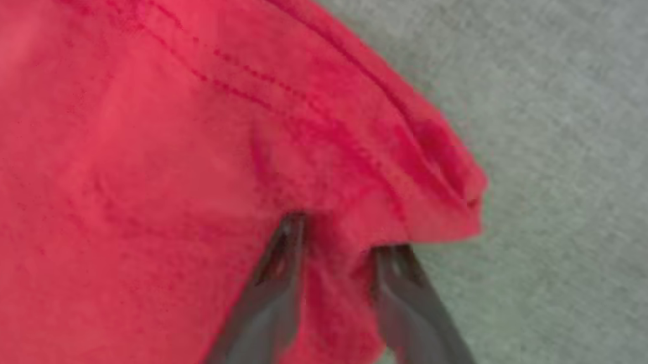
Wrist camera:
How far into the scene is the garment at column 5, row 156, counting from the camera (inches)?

Depth: 3.4 in.

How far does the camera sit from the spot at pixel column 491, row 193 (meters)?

0.094 m from the camera.

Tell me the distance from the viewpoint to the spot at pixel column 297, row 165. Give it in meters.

Close to 0.088 m.

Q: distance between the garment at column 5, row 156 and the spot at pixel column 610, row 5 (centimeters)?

My estimate is 13.6 cm.

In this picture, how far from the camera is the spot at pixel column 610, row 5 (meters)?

About 0.089 m.

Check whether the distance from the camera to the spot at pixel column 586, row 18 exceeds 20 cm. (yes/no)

No.

